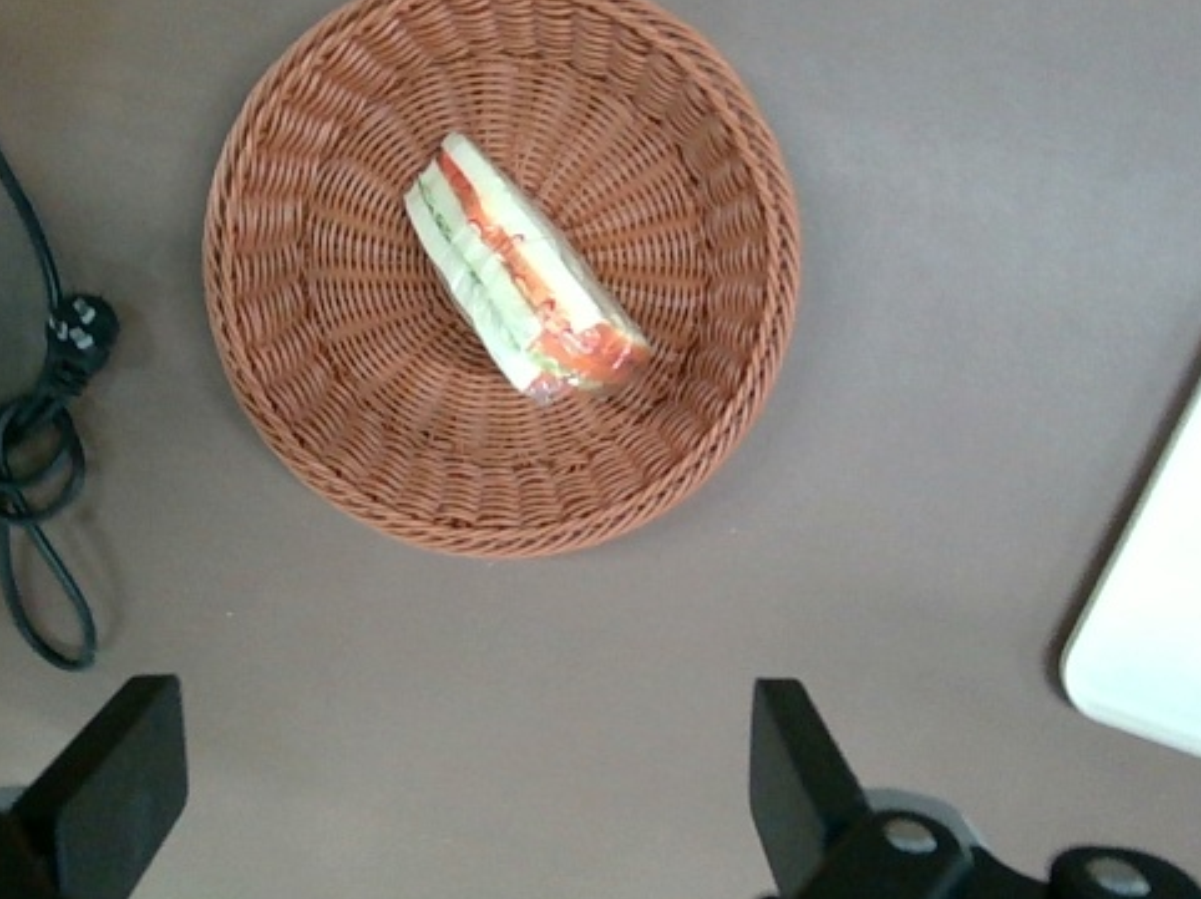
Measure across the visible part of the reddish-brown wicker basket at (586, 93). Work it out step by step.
Actual size ≈ 29.2 cm
Opposite edges: (205, 260), (798, 260)
Apparent size = 798 - 205 = 593 px
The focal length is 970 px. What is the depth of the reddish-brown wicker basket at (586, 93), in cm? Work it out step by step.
Distance = focal length * actual size / apparent size = 970 * 29.2 / 593 = 47.8 cm
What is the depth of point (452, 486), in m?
0.524
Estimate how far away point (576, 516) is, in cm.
50.3
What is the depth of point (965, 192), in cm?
51.6
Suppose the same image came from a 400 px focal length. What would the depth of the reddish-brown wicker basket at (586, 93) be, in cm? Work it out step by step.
Distance = focal length * actual size / apparent size = 400 * 29.2 / 593 = 19.7 cm
